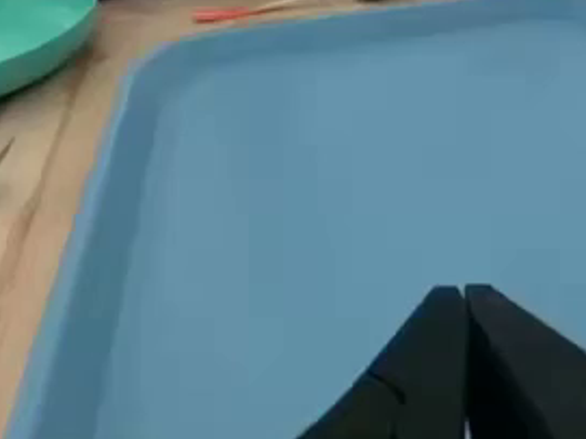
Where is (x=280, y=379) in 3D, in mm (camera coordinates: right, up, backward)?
(-4, -60, -269)

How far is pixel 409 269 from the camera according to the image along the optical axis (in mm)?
305

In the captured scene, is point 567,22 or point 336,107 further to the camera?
point 567,22

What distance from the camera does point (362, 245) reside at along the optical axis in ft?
1.067

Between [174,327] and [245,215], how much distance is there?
79 millimetres

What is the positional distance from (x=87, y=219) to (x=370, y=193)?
135 mm

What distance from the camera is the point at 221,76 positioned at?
0.505 meters

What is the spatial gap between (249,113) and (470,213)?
17.7cm

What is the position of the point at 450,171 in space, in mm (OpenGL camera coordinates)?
(84, 25, -361)

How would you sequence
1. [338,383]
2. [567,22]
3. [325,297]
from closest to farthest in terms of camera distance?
[338,383]
[325,297]
[567,22]

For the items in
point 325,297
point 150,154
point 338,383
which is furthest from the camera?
point 150,154

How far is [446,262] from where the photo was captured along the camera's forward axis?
30.5 centimetres

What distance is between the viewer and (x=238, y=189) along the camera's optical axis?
380mm

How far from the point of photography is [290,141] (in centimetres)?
41.3

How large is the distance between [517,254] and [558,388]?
9.58 inches

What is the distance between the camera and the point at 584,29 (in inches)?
18.92

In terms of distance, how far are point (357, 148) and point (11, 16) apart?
14.98 inches

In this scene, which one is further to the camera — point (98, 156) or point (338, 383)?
point (98, 156)

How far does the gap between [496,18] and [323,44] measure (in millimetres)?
132

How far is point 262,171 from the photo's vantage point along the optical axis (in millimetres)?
391

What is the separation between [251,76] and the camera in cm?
49.4

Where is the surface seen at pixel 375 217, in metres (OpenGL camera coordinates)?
(0.041, 0.001, -0.340)

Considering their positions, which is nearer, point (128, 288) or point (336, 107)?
point (128, 288)
